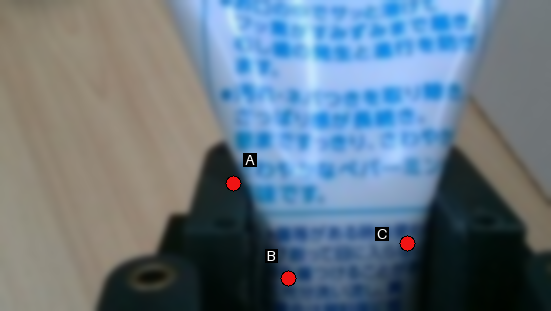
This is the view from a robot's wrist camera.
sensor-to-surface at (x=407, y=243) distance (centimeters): 8.1
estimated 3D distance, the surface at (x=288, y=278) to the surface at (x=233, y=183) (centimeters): 1.6
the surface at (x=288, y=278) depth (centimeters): 8.1
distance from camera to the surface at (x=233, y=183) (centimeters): 8.4
